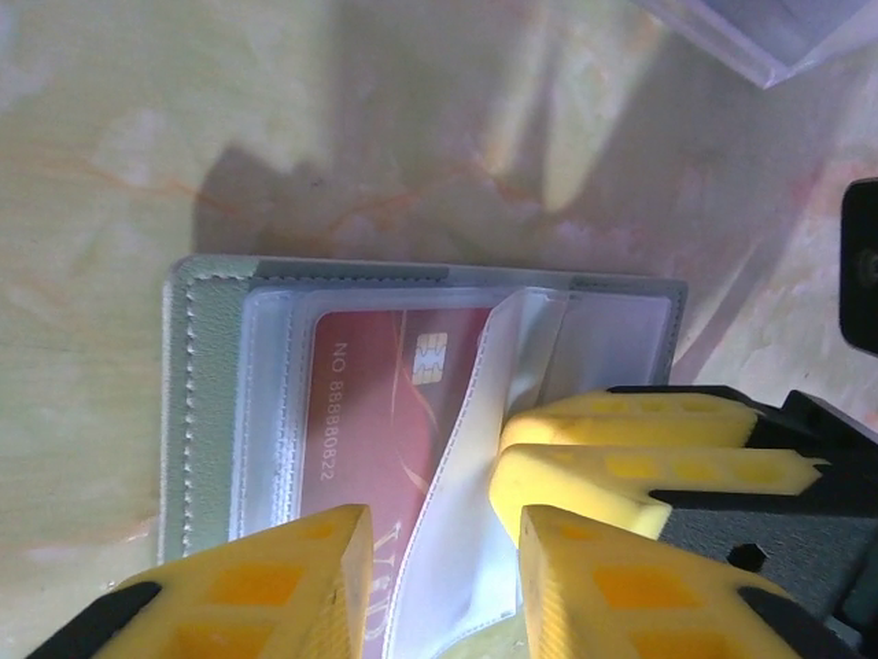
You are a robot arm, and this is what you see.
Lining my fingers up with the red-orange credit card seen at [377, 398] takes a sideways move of 14 millimetres to the left.
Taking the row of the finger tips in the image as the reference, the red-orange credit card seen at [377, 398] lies above it.
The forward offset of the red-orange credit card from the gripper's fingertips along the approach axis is 19 millimetres.
